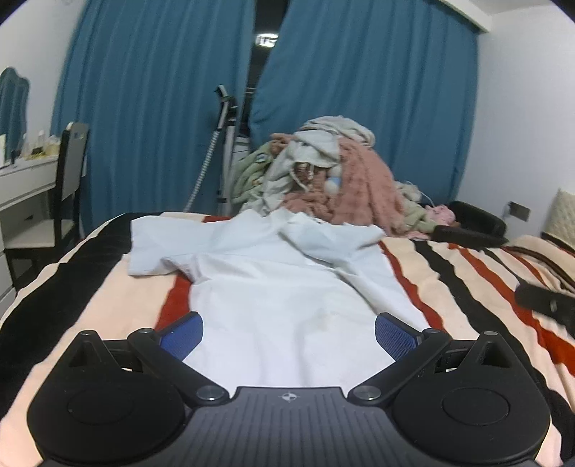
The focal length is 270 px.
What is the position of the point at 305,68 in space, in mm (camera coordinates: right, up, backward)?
(95, 1122, -1368)

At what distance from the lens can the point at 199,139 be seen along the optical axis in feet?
4.70

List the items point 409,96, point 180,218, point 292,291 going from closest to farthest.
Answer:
1. point 292,291
2. point 180,218
3. point 409,96

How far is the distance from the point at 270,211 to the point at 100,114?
1.27 meters

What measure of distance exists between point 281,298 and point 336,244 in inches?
8.33

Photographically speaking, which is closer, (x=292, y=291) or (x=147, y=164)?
(x=292, y=291)

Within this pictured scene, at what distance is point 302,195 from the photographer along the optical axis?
4.125ft

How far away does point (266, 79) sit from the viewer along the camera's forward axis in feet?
4.47

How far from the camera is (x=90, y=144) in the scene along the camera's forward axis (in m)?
1.25

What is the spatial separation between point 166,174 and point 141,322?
1397 millimetres

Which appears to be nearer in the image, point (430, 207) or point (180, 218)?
point (180, 218)

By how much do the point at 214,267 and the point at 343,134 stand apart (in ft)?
3.70

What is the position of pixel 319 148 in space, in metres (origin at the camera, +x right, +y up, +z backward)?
(0.139, 0.482, -1.199)

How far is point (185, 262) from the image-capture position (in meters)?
0.41

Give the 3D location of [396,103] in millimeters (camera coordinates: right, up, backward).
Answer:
(737, 1029, -1560)

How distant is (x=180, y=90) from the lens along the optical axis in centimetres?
128.2

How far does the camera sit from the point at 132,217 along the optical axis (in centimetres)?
56.0

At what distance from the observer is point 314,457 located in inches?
1.66

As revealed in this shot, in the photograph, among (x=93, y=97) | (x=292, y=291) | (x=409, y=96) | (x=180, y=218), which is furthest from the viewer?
(x=409, y=96)

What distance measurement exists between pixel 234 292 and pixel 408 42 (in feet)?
6.72

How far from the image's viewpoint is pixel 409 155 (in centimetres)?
172.4

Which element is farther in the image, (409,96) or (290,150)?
(409,96)

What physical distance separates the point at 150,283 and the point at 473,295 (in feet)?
2.37
